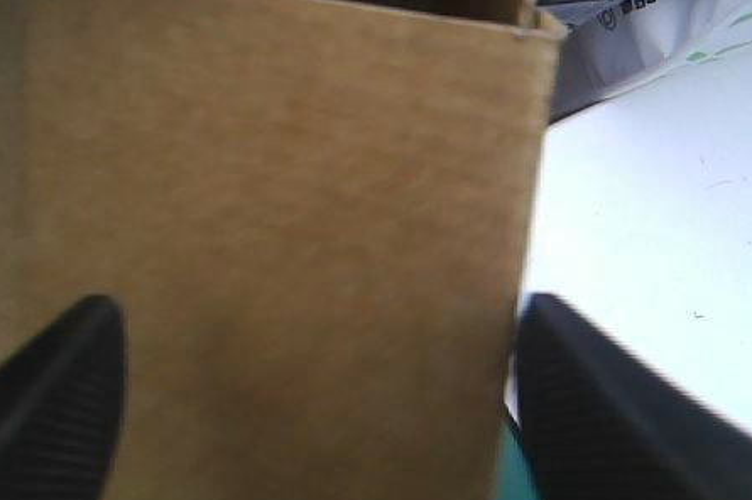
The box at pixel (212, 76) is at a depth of one hundred twenty-four millimetres.
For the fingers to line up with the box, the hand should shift fifteen millimetres left.
